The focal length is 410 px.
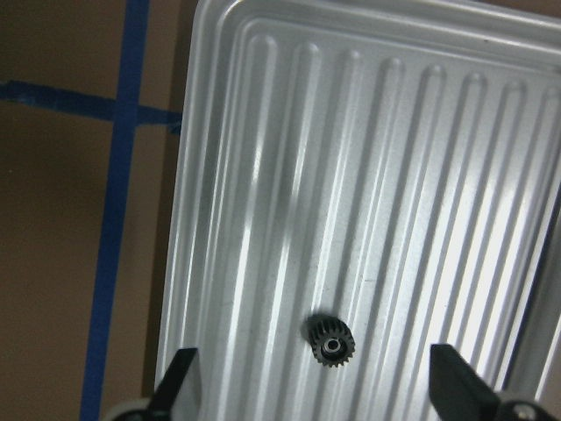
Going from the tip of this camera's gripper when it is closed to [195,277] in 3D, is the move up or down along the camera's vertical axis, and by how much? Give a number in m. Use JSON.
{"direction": "up", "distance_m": 0.024}

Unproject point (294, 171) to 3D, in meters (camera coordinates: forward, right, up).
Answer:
(0.195, 0.006, 0.019)

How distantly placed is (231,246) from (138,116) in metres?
0.075

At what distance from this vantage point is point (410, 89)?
19.1 centimetres

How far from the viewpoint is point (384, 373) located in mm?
220

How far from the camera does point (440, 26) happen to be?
0.606ft

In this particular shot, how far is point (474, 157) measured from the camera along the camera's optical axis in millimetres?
200

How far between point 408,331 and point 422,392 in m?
0.081

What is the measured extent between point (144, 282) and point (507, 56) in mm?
205

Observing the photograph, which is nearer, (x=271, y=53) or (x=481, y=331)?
(x=271, y=53)

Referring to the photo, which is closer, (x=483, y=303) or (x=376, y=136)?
(x=376, y=136)

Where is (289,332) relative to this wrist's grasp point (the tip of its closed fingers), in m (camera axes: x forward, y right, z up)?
(0.052, -0.008, -0.006)

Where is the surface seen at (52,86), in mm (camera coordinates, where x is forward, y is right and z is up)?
(182, -103, 56)

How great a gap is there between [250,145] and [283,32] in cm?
5.2

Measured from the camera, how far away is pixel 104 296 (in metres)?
0.202

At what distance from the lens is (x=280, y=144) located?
192 millimetres

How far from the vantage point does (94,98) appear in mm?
184

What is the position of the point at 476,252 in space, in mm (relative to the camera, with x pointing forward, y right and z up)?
(210, 100, -21)

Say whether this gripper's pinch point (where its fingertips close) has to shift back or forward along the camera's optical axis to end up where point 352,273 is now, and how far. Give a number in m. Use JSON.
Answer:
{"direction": "forward", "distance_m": 0.048}

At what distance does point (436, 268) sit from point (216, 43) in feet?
0.503

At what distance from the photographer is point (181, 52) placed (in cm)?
18.2

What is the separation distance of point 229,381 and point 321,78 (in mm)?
160

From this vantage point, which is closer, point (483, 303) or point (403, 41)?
point (403, 41)

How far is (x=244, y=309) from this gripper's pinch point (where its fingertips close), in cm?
5.7

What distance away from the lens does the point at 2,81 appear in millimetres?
180
